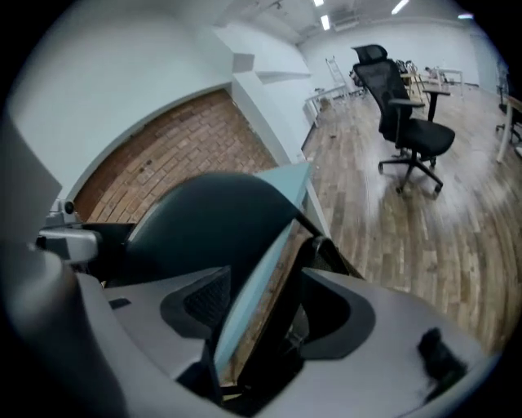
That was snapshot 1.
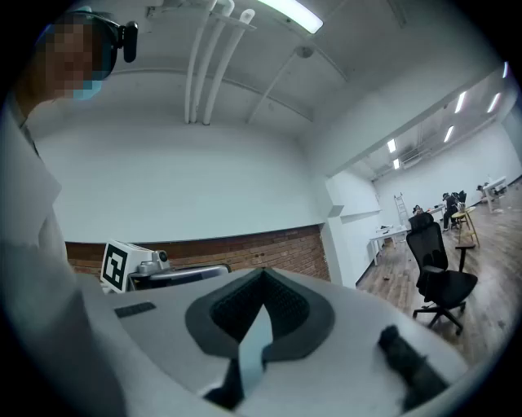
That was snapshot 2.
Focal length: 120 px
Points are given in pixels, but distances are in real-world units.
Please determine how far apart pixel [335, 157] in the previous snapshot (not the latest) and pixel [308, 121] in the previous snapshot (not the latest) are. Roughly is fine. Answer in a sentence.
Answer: The actual distance between pixel [335, 157] in the previous snapshot (not the latest) and pixel [308, 121] in the previous snapshot (not the latest) is close to 1.8 meters.
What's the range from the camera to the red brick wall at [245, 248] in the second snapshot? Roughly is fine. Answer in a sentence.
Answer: As far as I can tell, the red brick wall at [245, 248] in the second snapshot is 1.2 meters from the camera.
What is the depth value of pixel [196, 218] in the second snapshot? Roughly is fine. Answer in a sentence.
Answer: The z-distance from the camera to pixel [196, 218] in the second snapshot is 1.0 meters.
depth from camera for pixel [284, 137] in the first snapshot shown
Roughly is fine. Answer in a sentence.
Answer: Along the camera's viewing axis, pixel [284, 137] in the first snapshot shown is 1.4 meters out.
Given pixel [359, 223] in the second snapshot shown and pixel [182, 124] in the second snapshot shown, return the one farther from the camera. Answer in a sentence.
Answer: Between pixel [359, 223] in the second snapshot shown and pixel [182, 124] in the second snapshot shown, the more distant from the lens is pixel [359, 223] in the second snapshot shown.
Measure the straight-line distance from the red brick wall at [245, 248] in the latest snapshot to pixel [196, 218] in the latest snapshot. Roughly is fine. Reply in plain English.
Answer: Straight-line distance, the red brick wall at [245, 248] in the latest snapshot to pixel [196, 218] in the latest snapshot: 0.6 meters.
